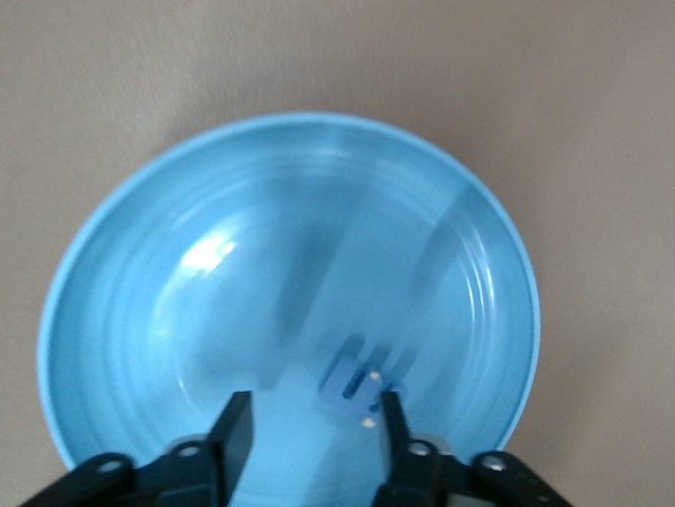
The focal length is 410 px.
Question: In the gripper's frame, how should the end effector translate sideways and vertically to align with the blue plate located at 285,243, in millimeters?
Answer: Left: 12 millimeters and up: 68 millimeters

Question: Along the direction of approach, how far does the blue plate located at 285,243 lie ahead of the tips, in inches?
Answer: 0.4 inches

